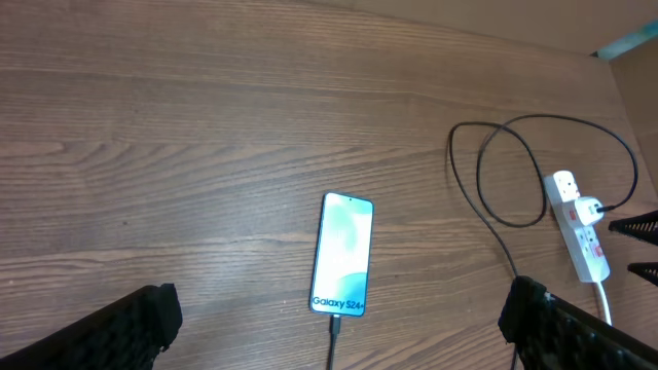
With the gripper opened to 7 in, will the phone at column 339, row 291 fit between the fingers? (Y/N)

Y

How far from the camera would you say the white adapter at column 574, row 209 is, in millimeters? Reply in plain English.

Relative to the camera, the white adapter at column 574, row 209 sits at a depth of 594 mm.

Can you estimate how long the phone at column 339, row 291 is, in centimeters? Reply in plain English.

The real-world length of the phone at column 339, row 291 comes to approximately 15.7 cm.

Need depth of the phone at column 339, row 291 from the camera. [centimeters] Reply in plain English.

Looking through the camera, the phone at column 339, row 291 is about 43.3 cm away.

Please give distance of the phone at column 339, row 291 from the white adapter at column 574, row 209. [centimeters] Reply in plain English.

The segment joining the phone at column 339, row 291 and the white adapter at column 574, row 209 has a length of 46.5 cm.

